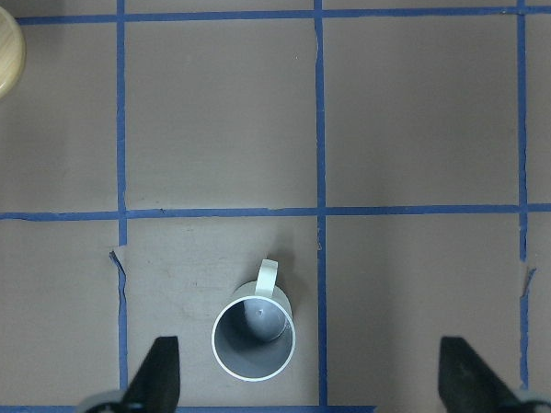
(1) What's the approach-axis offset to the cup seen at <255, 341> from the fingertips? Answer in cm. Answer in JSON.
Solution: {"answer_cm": 33.4}
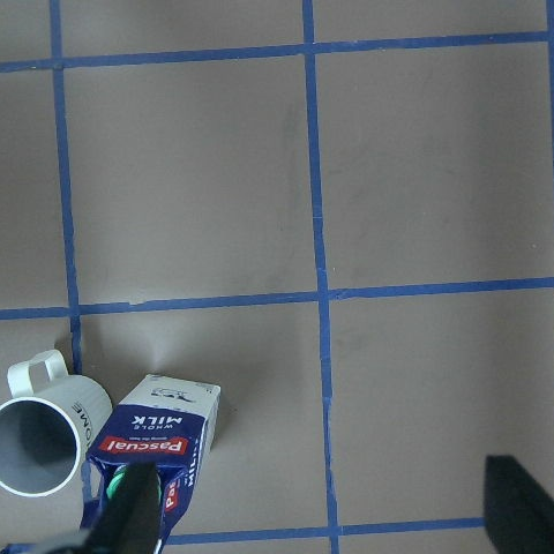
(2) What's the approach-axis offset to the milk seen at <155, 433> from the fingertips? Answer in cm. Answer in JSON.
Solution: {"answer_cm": 22.0}
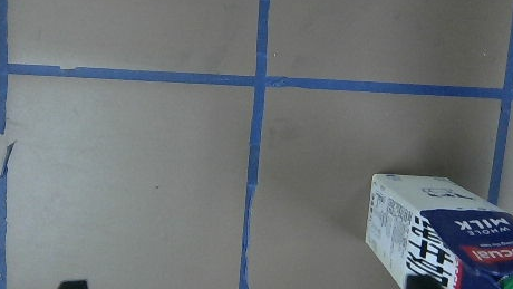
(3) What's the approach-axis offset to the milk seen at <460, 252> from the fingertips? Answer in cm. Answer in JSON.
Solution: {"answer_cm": 18.2}
